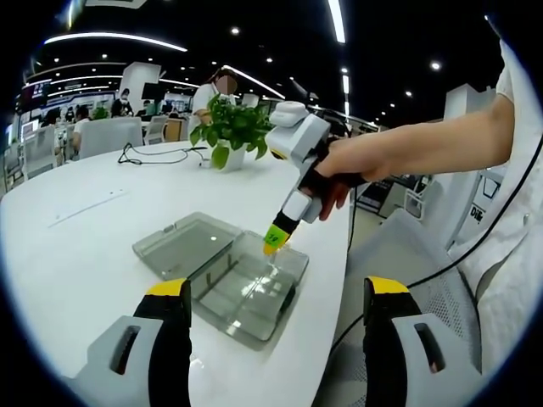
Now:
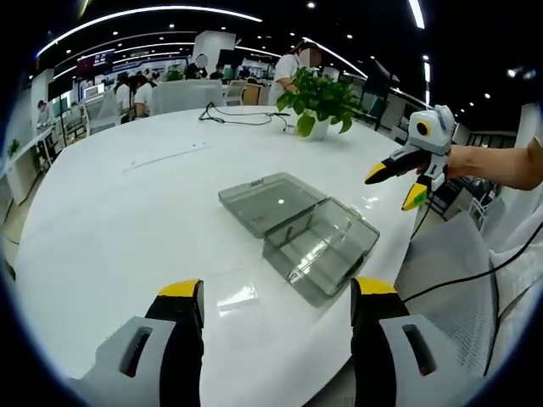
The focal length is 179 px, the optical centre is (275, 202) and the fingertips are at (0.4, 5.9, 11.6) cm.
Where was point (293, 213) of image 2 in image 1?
[210, 255]
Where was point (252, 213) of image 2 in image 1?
[167, 263]
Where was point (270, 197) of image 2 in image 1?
[185, 242]
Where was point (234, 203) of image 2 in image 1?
[149, 254]
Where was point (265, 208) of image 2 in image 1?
[181, 254]
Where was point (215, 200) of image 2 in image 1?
[131, 254]
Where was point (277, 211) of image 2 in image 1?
[193, 256]
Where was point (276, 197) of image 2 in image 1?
[191, 241]
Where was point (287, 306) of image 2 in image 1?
[227, 355]
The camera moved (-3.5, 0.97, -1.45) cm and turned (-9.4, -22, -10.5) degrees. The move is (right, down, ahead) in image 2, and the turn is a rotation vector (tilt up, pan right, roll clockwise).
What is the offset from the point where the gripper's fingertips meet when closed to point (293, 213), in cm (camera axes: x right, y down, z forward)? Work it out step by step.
Match in image 1: (210, 255)
Lens distortion: too large to triangulate
Depth ≈ 28.8 cm
Right of the camera = (x - centre x) · depth / focal length = (293 - 275) · 28.8 / 179 = 2.9 cm
Down from the camera = (y - centre y) · depth / focal length = (213 - 202) · 28.8 / 179 = 1.8 cm
Offset = (right, down, depth) - fingertips = (2.9, 1.8, 28.8) - (0.4, 5.9, 11.6) = (2.5, -4.1, 17.2) cm
Between the fingers? no
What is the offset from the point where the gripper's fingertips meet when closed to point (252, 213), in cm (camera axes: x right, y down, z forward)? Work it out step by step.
Match in image 1: (167, 263)
Lens distortion: too large to triangulate
Depth ≈ 27.0 cm
Right of the camera = (x - centre x) · depth / focal length = (252 - 275) · 27.0 / 179 = -3.5 cm
Down from the camera = (y - centre y) · depth / focal length = (213 - 202) · 27.0 / 179 = 1.7 cm
Offset = (right, down, depth) - fingertips = (-3.5, 1.7, 27.0) - (0.4, 5.9, 11.6) = (-3.9, -4.2, 15.4) cm
Between the fingers? no
